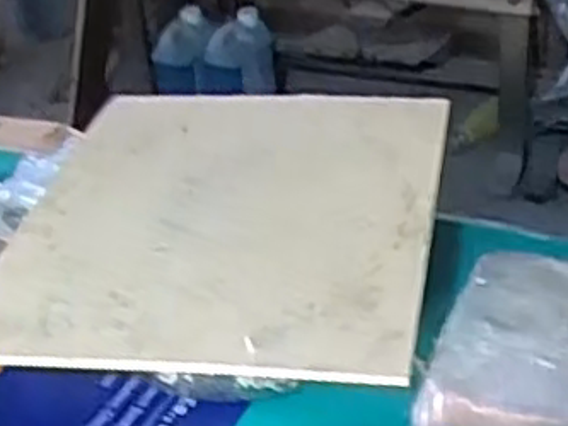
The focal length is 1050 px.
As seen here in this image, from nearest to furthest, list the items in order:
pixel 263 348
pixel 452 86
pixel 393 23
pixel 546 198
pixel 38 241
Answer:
pixel 263 348 < pixel 38 241 < pixel 546 198 < pixel 393 23 < pixel 452 86

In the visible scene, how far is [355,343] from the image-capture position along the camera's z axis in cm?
50.1

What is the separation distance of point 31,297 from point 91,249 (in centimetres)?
4.7

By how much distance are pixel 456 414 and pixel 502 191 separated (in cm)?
165.5

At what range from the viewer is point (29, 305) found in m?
0.558

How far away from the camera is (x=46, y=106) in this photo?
260.9 cm

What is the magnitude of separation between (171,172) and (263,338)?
0.185 meters

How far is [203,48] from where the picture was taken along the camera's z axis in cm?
241.1

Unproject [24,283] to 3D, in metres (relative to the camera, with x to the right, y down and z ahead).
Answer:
(-0.139, 0.038, 0.572)

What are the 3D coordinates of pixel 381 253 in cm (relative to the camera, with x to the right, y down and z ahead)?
(5.3, 2.2, 56.4)

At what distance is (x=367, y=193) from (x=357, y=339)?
0.134m

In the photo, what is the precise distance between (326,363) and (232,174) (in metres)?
0.200

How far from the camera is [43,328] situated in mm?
540

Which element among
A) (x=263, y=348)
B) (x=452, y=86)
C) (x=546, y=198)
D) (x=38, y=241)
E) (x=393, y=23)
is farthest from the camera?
(x=452, y=86)

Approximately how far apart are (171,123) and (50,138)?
0.199 m

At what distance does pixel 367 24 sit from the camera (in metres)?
2.407

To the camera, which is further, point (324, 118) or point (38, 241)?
point (324, 118)

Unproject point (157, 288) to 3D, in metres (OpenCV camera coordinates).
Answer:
(-0.066, 0.040, 0.553)

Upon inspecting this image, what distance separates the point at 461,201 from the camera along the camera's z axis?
6.770 ft

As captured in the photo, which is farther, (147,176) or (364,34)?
(364,34)

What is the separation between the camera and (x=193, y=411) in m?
0.589

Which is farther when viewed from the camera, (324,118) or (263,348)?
(324,118)

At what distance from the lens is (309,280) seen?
1.792 feet
